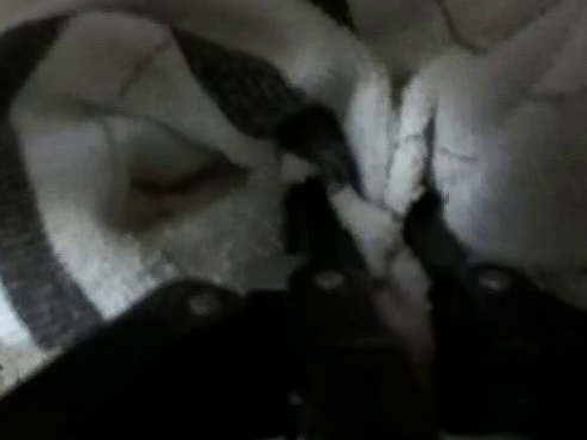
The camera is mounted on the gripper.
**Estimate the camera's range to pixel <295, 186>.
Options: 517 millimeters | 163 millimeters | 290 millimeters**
163 millimeters

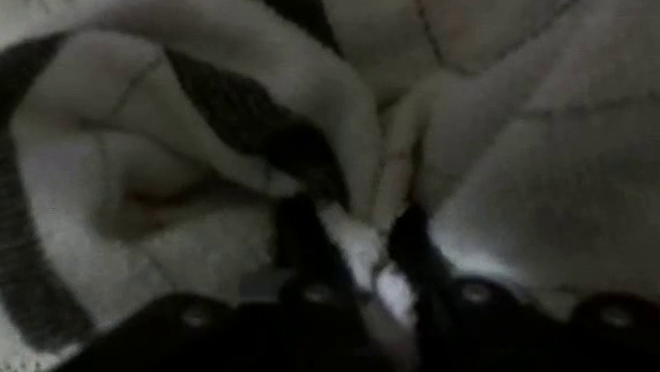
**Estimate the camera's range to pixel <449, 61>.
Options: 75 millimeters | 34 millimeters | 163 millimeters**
163 millimeters

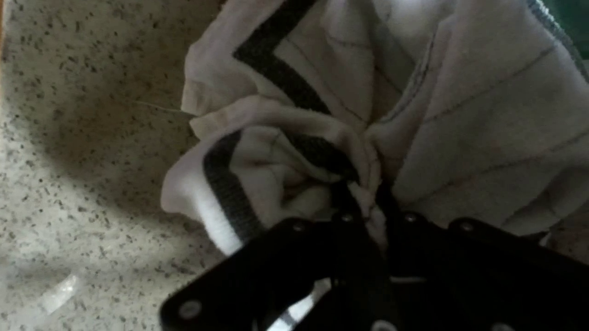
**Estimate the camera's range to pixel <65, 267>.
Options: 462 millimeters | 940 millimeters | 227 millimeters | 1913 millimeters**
227 millimeters

